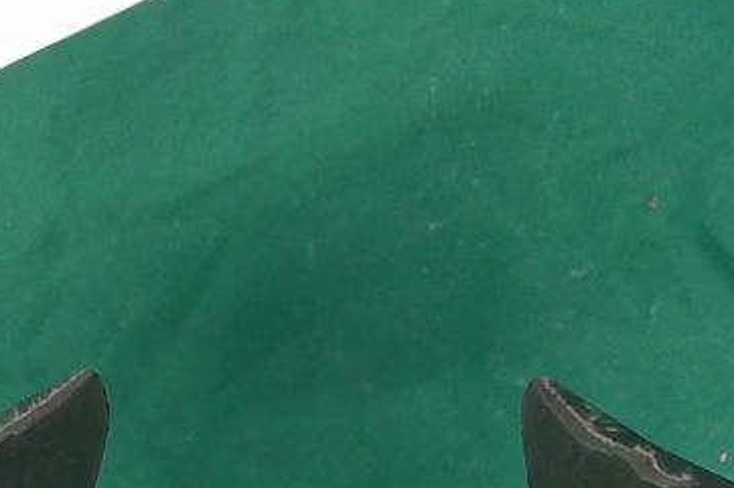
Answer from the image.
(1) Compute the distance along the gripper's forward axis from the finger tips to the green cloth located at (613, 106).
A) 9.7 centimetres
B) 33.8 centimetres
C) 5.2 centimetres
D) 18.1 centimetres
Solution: A)
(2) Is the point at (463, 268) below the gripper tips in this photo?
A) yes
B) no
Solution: B)
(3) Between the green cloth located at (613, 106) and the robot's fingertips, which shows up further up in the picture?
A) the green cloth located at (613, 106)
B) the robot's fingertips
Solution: A)
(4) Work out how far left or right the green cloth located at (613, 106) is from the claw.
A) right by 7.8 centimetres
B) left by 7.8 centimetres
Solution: A)
